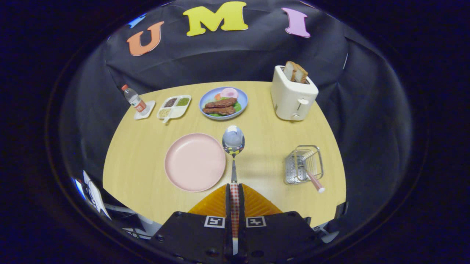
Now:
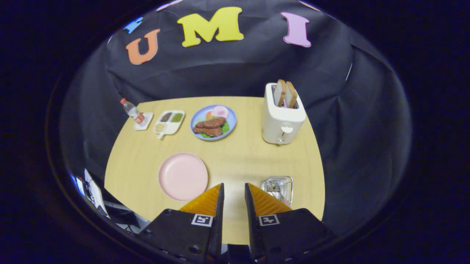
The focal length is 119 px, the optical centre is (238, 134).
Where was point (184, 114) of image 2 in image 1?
[190, 99]
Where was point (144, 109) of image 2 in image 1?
[145, 98]
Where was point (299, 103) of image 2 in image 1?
[309, 80]
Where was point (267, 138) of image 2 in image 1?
[281, 115]
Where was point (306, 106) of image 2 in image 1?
hidden
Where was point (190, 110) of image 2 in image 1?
[196, 94]
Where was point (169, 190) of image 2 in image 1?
[177, 179]
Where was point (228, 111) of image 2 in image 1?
[237, 92]
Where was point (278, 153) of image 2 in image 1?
[294, 130]
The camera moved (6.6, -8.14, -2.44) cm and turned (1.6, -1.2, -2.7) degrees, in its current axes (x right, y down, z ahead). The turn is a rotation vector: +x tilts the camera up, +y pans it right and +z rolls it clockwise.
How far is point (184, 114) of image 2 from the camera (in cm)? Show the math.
In image 1: (190, 99)
Lens distortion: too large to triangulate
Depth by eye: about 54.5 cm
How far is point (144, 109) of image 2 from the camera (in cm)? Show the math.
In image 1: (145, 98)
Lens distortion: too large to triangulate
Depth by eye: about 62.5 cm
